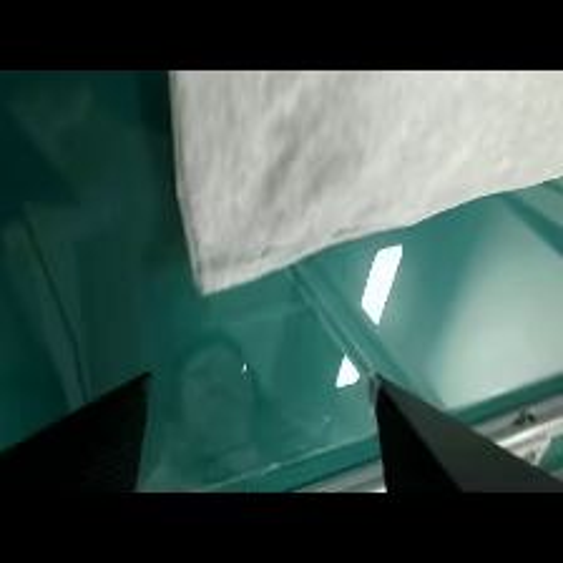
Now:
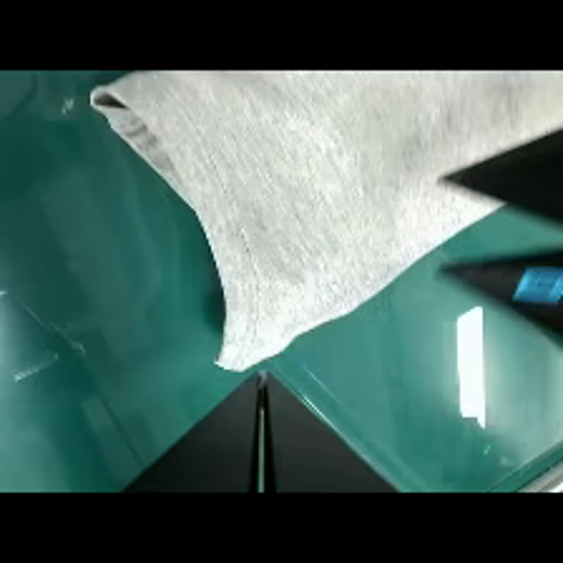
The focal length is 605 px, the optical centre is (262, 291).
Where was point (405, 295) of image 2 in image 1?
out of view
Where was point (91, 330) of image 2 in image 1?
out of view
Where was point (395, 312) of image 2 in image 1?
out of view
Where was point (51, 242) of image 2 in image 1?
out of view
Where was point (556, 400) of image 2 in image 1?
out of view
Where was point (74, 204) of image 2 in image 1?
out of view
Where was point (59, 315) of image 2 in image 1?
out of view
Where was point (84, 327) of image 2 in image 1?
out of view
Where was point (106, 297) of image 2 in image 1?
out of view
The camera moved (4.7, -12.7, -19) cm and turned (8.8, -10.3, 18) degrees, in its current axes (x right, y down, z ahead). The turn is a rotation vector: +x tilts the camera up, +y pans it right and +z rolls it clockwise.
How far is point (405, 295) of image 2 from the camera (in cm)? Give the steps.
Match in image 1: out of view, so can't triangulate
Estimated depth ~ 39.6 cm
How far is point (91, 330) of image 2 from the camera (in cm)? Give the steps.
Match in image 1: out of view, so can't triangulate
Estimated depth ~ 31.3 cm
